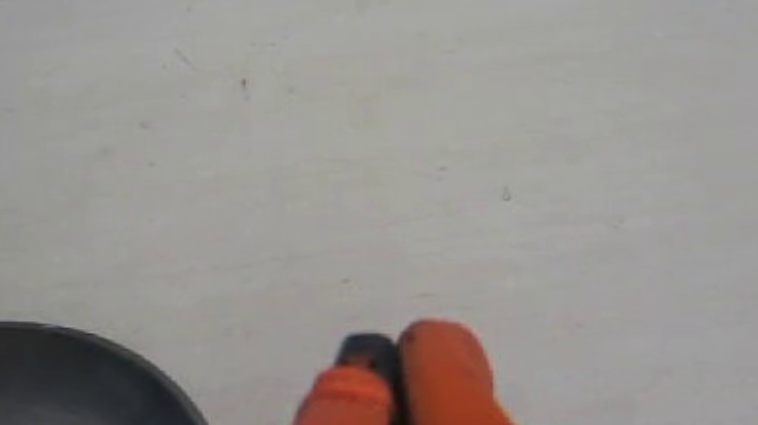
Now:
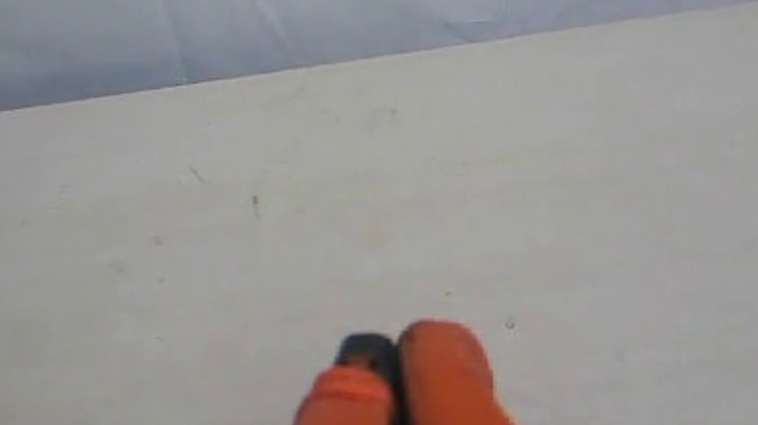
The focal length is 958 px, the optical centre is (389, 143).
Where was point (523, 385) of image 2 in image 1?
[520, 254]
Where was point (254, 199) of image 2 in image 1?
[243, 82]
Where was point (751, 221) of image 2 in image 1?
[751, 88]
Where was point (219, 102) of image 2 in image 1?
out of view
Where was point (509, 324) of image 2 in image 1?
[506, 197]
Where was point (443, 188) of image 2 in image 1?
[436, 65]
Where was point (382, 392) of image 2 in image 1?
on the gripper
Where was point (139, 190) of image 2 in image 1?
[125, 75]
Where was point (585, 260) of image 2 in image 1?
[582, 132]
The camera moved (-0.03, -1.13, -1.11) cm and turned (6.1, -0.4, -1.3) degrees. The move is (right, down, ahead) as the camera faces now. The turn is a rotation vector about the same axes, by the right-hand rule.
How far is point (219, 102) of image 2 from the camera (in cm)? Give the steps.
Same point in image 1: out of view, so can't triangulate
Estimated depth ≈ 66.7 cm
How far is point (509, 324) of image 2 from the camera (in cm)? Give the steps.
Same point in image 1: (506, 197)
Lens distortion: small
Corrected for the turn = (506, 197) rotated by (-6.1, 0.4, 1.3) degrees = (512, 303)
Shift in y = 303 − 324 = -21 px
Pixels from centre = 303 − 143 = 160 px
Depth = (focal length × move down − pixels from centre × move ahead) ÷ shift = (958 × (-1.13) − 160 × (-1.11)) ÷ (-21) = (-1082.54 − (-177.6)) ÷ (-21) = -904.94 ÷ (-21) = 43.1 cm
